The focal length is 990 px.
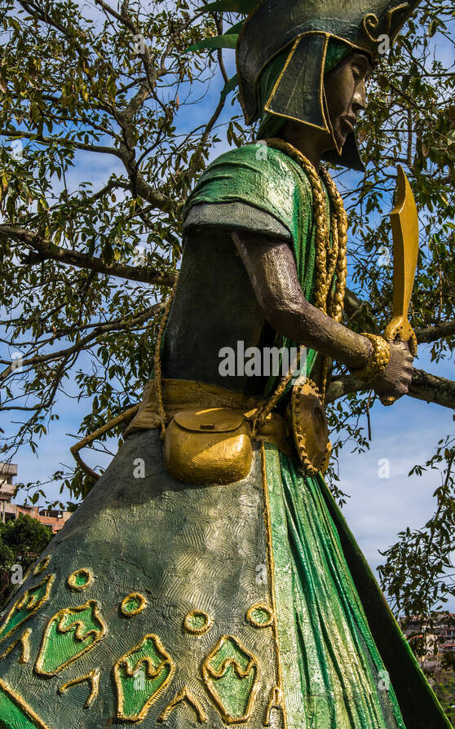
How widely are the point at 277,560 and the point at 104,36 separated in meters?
7.30

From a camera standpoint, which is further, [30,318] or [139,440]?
[30,318]

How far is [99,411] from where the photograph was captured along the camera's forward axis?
28.1ft

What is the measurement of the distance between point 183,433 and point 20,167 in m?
4.62

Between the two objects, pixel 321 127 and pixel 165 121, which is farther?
pixel 165 121

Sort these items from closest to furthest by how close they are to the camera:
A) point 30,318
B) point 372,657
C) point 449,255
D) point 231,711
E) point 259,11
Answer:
point 231,711, point 372,657, point 259,11, point 449,255, point 30,318

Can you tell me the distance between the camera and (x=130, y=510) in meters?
2.41

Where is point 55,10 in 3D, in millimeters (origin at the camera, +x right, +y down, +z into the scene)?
(-1413, -2921, 8356)

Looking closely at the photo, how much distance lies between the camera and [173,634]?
7.04ft

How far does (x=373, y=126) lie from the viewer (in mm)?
7074

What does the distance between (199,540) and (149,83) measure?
6.52m

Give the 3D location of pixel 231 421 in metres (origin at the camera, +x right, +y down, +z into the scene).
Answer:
(0.01, 0.15, 2.54)

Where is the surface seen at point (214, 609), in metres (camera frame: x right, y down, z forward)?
(-0.03, 0.55, 2.20)

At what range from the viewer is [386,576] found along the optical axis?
29.0ft

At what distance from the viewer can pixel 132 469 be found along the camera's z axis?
2553mm

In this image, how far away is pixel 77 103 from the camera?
24.7ft

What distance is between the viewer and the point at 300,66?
9.28 ft

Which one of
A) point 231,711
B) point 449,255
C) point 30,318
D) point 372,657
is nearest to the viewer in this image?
point 231,711

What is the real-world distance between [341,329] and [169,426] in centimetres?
50

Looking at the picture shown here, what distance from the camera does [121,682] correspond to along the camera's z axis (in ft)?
6.79

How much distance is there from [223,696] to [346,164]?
1.83 m

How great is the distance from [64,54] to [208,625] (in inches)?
272

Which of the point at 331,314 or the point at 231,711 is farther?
the point at 331,314
